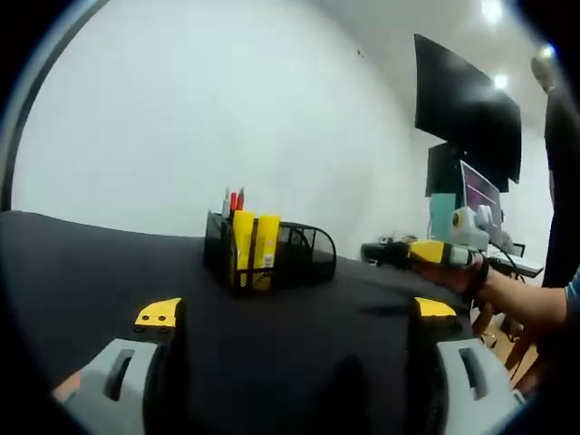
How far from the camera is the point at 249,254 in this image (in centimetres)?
27.0

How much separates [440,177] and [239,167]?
1053mm

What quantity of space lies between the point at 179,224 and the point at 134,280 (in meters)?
0.380

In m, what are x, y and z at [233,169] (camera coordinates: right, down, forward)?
(-0.207, -0.168, 0.625)

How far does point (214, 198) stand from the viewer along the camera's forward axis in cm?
59.4

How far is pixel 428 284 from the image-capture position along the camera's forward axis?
0.371 metres

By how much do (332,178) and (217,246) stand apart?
2.547ft

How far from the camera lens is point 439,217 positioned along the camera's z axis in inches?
31.90

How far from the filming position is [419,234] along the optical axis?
195.0 cm

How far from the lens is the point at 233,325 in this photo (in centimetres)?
16.1

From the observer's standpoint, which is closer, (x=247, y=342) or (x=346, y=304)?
(x=247, y=342)

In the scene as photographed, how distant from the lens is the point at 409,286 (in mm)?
352

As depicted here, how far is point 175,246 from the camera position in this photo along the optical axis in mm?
399

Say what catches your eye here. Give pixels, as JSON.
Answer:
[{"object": "black table", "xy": [90, 264]}, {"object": "lit screen", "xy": [479, 192]}, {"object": "person", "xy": [563, 181]}, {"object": "black mesh holder", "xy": [299, 256]}, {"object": "dark monitor", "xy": [467, 109]}]

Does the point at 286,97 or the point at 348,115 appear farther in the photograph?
the point at 348,115

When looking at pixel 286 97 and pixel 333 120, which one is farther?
pixel 333 120

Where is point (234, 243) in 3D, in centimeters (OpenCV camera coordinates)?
(-7.8, 3.2, 24.3)

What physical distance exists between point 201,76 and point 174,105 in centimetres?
14.9
